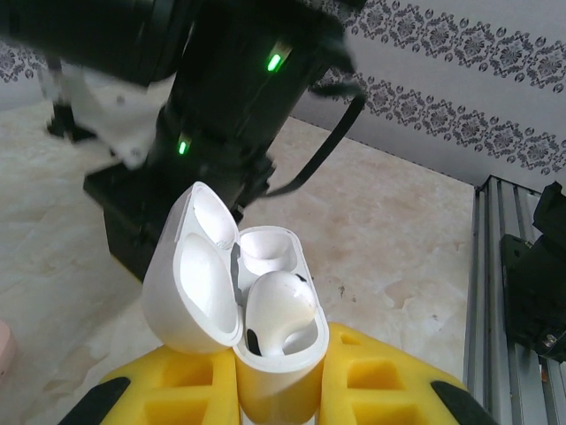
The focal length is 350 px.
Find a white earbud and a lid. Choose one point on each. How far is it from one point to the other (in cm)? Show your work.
White earbud: pixel (281, 301), depth ≈ 7.2 cm
Lid: pixel (191, 292), depth ≈ 6.7 cm
Difference in the image plane ≈ 1.8 cm
Depth difference = 7.2 - 6.7 = 0.5 cm
Straight-line distance = sqrt(difference in the image plane^2 + depth difference^2) = sqrt(1.8^2 + 0.5^2) = 1.9 cm
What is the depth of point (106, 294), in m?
0.31
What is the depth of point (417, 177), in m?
0.61
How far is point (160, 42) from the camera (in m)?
0.12
